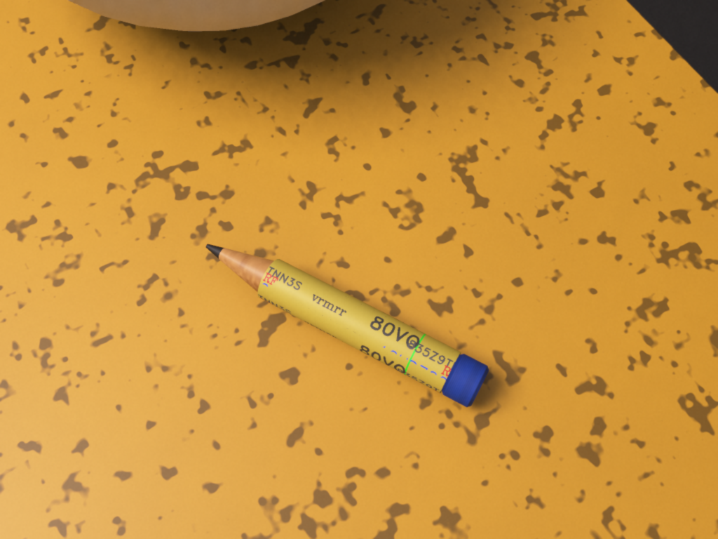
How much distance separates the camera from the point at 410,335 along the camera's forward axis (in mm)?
223

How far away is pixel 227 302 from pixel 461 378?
0.081 metres

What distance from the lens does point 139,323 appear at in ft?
0.786

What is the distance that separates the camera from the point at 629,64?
285mm

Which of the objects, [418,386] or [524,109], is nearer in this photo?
[418,386]

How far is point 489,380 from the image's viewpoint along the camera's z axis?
23.1cm

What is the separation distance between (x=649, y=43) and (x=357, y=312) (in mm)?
166

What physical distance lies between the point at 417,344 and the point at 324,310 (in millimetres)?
30

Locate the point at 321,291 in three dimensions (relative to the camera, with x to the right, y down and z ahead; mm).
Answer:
(-12, 7, 229)

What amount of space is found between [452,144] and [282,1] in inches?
3.09

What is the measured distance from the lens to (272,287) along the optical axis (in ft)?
0.758

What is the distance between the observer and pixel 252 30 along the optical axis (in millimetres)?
293

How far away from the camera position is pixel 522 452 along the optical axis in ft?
0.728

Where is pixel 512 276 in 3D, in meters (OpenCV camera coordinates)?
(0.051, 0.002, 0.247)

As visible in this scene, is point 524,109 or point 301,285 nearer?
point 301,285

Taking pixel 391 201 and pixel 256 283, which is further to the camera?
pixel 391 201

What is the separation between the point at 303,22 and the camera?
29.4cm

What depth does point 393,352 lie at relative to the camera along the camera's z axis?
0.729 ft

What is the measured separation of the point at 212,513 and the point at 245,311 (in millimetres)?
63

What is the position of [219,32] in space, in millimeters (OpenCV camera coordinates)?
(-55, -94, 292)

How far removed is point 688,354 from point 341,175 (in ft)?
0.427
